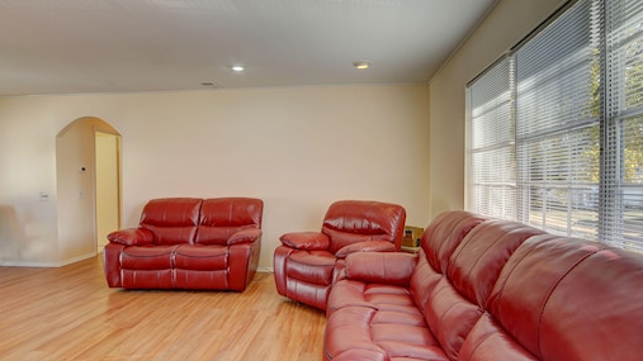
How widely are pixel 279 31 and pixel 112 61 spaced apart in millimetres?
1929

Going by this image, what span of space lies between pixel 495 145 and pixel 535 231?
1256 millimetres

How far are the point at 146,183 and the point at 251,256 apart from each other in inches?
84.1

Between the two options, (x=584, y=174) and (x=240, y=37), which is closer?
(x=584, y=174)

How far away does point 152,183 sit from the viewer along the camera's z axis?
4.87 metres

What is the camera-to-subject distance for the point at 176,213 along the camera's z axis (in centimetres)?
435

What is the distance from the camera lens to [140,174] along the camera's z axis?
4.88 metres

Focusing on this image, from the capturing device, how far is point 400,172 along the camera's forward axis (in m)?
4.53

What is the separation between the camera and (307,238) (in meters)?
3.65

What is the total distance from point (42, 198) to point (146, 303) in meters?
2.90

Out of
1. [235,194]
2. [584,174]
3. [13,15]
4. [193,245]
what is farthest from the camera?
[235,194]

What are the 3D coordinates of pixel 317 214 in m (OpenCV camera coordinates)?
(-0.05, 0.46, 4.63)

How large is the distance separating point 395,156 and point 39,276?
489 centimetres

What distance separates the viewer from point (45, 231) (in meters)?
5.01

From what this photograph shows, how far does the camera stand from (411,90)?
178 inches

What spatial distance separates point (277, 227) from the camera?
15.4ft

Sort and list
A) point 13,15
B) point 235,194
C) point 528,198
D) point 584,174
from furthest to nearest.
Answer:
point 235,194 → point 13,15 → point 528,198 → point 584,174

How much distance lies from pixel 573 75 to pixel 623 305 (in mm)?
1240

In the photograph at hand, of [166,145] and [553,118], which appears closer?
[553,118]

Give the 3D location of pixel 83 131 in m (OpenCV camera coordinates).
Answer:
(-3.77, -0.78, 5.45)

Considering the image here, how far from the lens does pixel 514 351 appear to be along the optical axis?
3.79 ft

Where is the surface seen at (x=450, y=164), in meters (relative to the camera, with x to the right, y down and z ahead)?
(1.33, -0.17, 3.55)
